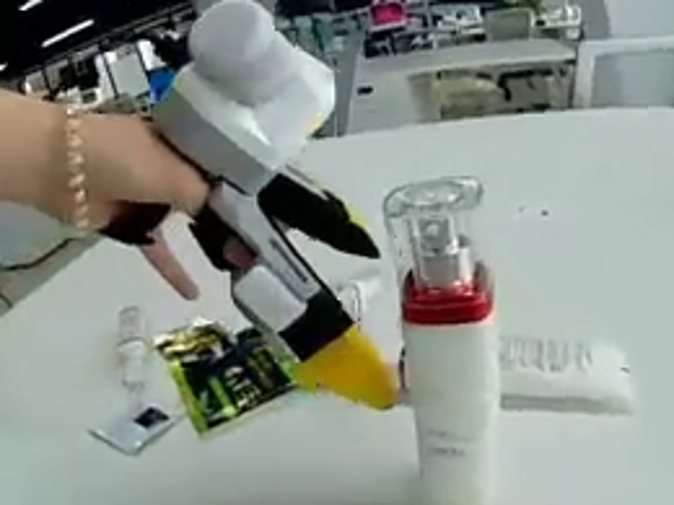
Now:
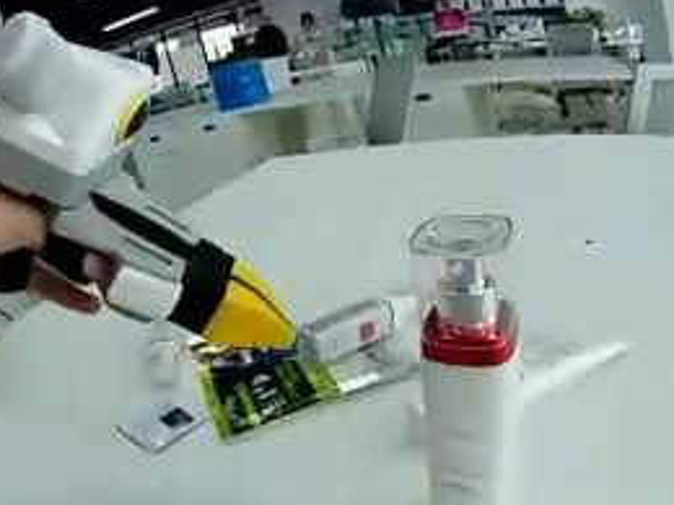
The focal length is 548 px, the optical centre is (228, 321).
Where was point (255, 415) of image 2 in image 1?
[230, 407]
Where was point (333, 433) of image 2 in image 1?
[311, 416]
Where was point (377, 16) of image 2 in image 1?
[313, 14]
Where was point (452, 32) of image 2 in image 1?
[389, 25]
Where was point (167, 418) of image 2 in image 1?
[141, 418]
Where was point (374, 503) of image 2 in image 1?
[361, 479]
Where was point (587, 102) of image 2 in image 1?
[528, 85]
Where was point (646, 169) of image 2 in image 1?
[595, 142]
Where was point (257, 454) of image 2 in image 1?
[236, 444]
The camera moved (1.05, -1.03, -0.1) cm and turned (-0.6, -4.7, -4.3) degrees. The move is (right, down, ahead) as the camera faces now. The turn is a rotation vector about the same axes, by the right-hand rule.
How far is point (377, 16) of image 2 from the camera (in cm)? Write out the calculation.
Same point in image 1: (313, 14)
Lens distortion: too large to triangulate
Depth ~ 468.9 cm
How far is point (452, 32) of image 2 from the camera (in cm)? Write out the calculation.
Same point in image 1: (389, 25)
Lens distortion: too large to triangulate
Depth ~ 411.7 cm
